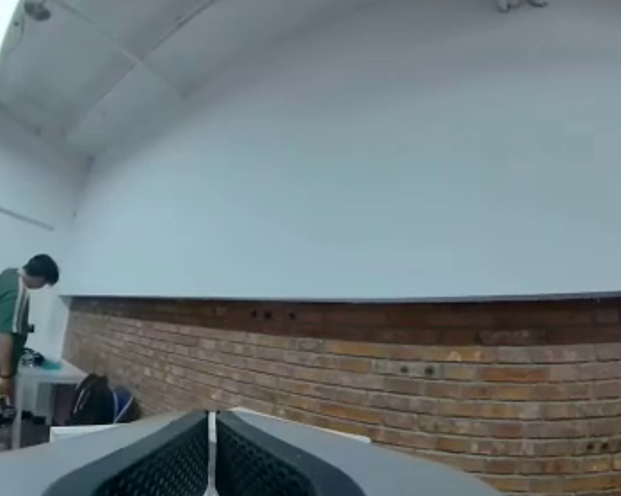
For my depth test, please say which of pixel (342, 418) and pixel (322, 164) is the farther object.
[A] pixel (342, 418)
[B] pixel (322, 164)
B

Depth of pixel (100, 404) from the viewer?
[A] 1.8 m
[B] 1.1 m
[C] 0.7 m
B

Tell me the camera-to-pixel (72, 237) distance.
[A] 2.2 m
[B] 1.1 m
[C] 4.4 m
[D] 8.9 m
A

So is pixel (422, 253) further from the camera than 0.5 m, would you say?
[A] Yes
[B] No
A

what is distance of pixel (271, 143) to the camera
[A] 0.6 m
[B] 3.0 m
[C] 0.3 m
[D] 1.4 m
D

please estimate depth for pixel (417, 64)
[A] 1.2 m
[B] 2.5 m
A

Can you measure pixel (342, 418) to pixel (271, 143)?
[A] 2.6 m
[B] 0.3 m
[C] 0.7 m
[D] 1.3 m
D

